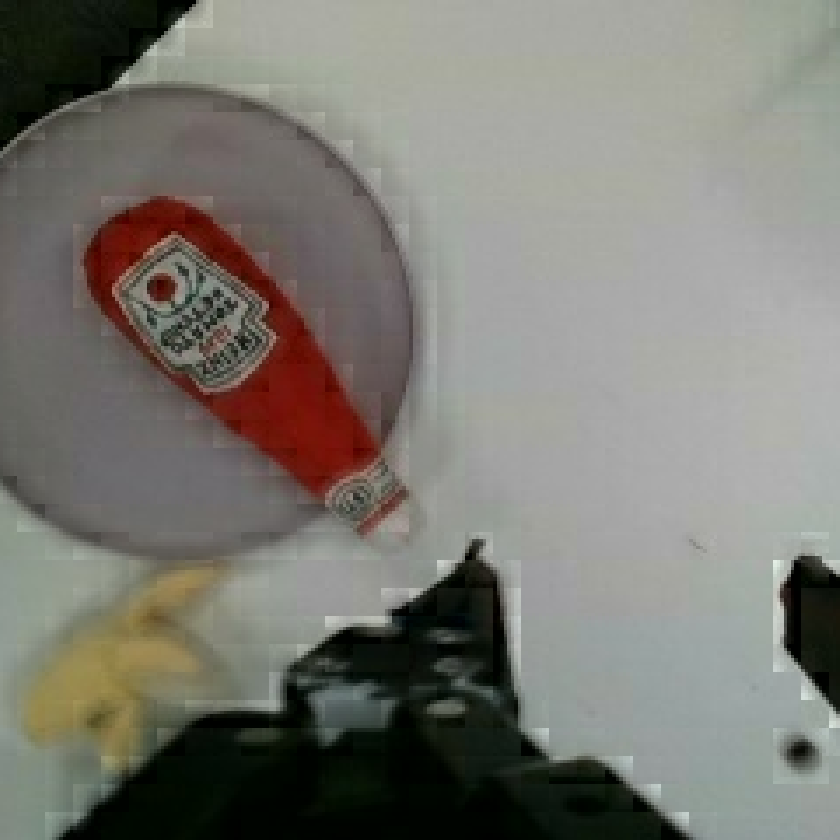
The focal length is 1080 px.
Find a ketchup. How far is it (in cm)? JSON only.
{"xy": [239, 358], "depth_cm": 49.5}
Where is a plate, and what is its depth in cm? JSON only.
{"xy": [33, 411], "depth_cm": 54.1}
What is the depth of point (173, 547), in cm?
54.3
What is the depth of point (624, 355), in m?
0.562
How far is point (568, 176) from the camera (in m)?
0.560
